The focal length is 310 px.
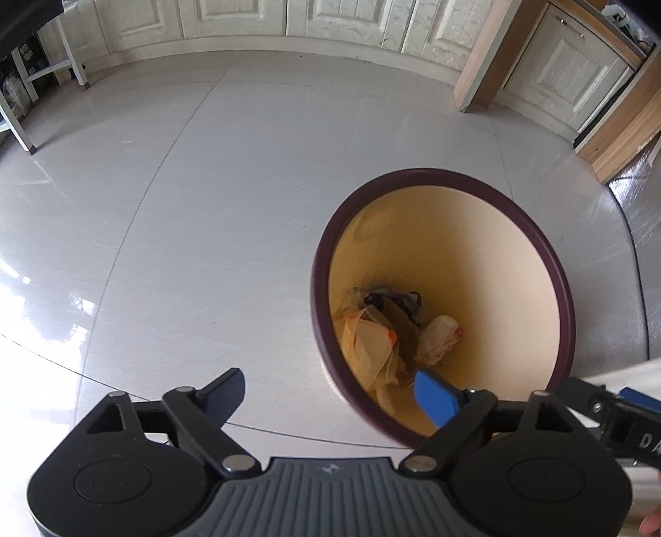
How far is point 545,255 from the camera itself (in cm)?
24.6

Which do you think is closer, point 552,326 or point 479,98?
point 552,326

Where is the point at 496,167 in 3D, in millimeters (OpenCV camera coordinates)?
(410, -329, 628)

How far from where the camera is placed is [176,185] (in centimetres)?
51.6

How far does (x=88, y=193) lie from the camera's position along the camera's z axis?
495 mm

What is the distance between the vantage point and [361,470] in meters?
0.058

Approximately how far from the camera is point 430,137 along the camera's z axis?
628 mm

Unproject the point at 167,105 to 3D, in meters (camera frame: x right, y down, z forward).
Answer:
(-0.421, -0.508, 0.597)

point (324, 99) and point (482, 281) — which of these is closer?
point (482, 281)

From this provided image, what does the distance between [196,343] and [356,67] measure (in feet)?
2.764

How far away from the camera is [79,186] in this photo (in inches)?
19.65

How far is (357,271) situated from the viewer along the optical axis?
0.367m

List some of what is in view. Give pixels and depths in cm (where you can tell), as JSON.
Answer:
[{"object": "thin cable", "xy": [638, 275]}, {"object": "white crumpled wrapper", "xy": [439, 338], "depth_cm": 40.9}, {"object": "yellowish plastic bag", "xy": [372, 342], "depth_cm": 37.4}, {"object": "round trash bin", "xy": [549, 264], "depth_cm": 24.5}, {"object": "wooden post", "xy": [479, 62], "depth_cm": 54.3}]

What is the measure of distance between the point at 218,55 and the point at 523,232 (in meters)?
0.994

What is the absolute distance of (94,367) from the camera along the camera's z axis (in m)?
0.393

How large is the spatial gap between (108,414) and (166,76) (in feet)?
3.312

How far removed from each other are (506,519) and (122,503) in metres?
0.073

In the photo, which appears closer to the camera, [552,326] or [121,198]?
[552,326]
